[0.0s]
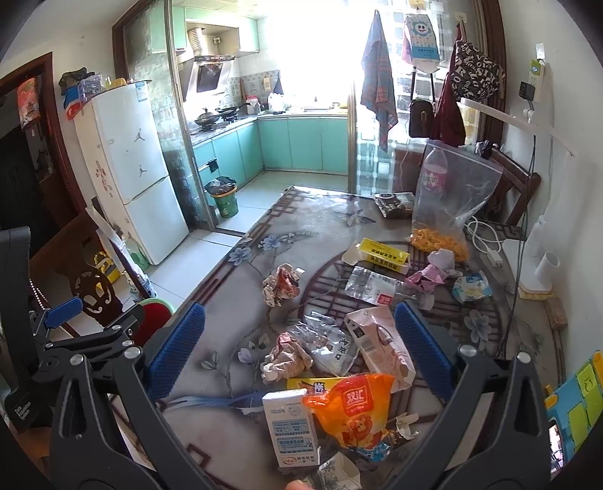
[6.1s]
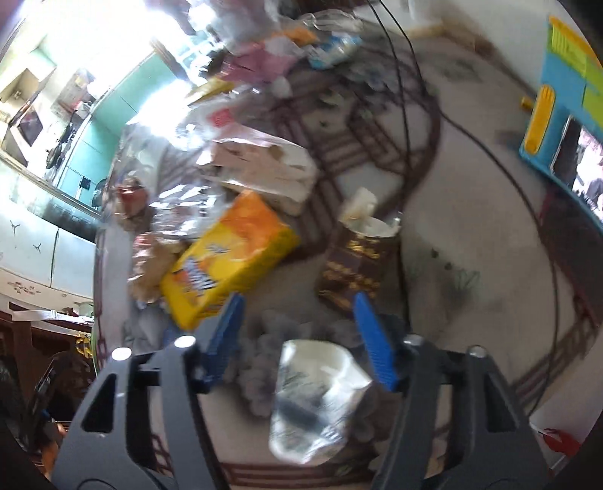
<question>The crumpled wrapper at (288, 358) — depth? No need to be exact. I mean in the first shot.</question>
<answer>Estimated at 296 millimetres.</answer>
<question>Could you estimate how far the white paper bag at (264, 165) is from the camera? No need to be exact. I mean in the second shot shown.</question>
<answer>Maybe 185 millimetres.</answer>
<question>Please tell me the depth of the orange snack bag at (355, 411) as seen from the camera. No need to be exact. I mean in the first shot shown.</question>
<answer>Its depth is about 204 millimetres.</answer>
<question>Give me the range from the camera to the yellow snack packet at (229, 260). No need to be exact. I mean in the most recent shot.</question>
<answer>Around 177 millimetres.</answer>
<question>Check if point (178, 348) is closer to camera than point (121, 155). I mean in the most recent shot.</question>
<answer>Yes</answer>
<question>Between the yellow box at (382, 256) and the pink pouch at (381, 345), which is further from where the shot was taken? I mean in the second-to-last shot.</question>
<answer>The yellow box, by depth.</answer>
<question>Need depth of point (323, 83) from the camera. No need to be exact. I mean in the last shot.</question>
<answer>Maybe 274 millimetres.</answer>
